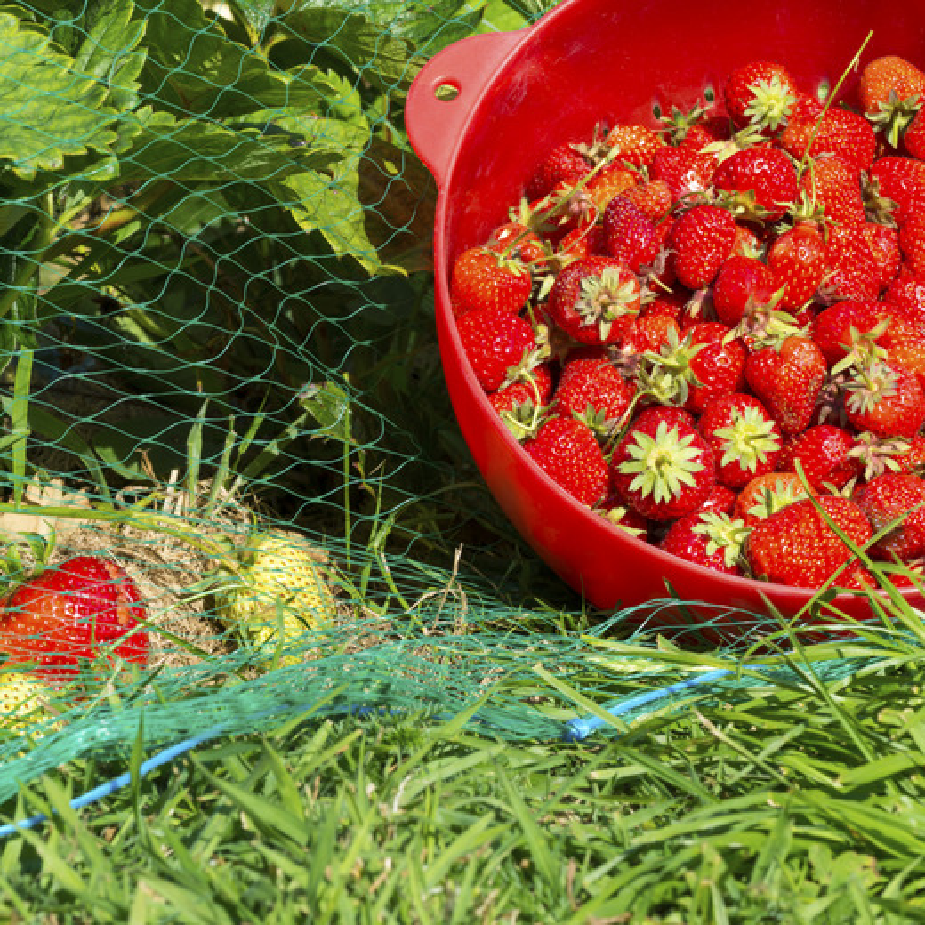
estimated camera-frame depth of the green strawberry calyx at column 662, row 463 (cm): 46.5
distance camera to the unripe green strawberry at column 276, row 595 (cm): 48.8
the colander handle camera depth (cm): 48.6
